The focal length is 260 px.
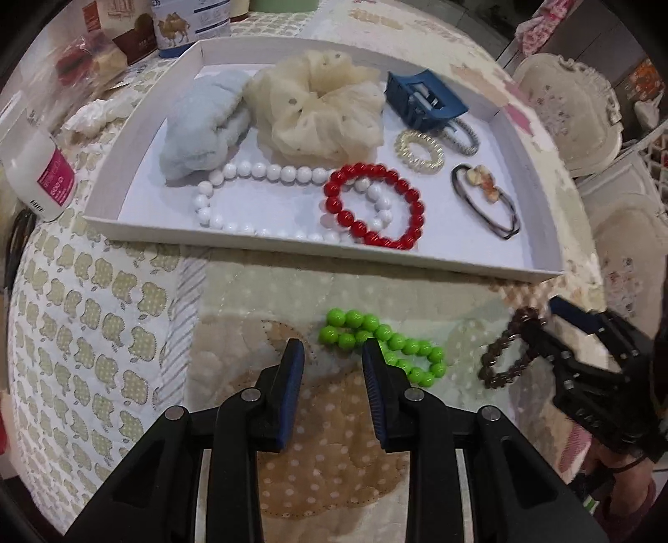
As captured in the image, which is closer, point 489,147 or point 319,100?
point 319,100

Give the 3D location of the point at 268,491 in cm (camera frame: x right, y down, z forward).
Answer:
(-3.6, 11.7, 10.2)

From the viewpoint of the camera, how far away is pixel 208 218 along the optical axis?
0.13 metres

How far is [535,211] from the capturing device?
7.05 inches

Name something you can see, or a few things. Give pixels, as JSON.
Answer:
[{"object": "green bead bracelet", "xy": [384, 343]}, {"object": "white bottle", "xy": [40, 176]}, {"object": "white tray", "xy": [105, 217]}, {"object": "brown bead bracelet", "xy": [505, 351]}, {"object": "red bead bracelet", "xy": [374, 205]}]

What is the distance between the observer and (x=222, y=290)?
0.13m

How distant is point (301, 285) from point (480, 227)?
0.14 meters

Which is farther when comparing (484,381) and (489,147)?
(489,147)

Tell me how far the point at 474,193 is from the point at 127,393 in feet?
0.92

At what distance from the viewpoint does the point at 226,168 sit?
0.439 feet

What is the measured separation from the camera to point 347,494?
11.0cm

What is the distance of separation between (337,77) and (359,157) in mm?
75

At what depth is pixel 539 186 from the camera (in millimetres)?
172

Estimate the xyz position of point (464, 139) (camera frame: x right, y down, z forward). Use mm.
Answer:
(128, -138, 200)

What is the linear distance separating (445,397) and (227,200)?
177 millimetres

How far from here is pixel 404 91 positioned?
161 millimetres

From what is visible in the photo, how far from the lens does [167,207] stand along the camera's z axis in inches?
5.03
